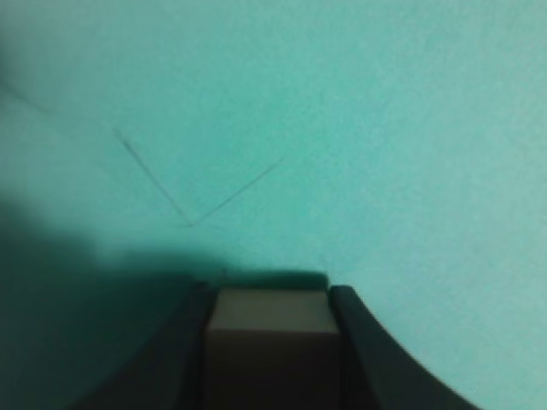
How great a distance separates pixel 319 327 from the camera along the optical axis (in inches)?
4.02

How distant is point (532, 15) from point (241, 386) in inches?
4.73

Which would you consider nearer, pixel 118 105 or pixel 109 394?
pixel 109 394

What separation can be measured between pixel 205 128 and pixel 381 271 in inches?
2.60

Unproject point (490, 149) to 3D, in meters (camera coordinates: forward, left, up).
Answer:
(0.127, -0.061, 0.016)

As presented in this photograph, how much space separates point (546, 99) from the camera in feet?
0.407

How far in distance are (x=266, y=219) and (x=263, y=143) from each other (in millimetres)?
22

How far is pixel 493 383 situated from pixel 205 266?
3.80 inches

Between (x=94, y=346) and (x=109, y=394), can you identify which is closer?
(x=109, y=394)

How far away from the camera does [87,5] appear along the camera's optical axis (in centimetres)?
11.4

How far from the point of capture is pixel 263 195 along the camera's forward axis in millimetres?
127

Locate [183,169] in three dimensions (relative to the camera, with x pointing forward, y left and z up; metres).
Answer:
(0.124, 0.025, 0.010)

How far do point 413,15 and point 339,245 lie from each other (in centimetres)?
6.6

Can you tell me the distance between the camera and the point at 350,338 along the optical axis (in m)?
0.096

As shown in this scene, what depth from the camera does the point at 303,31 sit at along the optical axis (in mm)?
118

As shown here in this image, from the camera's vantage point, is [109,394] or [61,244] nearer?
[109,394]

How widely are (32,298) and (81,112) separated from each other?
5.6cm

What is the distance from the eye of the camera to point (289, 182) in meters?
0.127

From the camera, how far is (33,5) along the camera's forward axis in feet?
0.374

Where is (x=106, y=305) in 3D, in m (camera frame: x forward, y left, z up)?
(0.131, 0.048, -0.029)

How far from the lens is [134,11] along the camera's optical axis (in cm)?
11.5
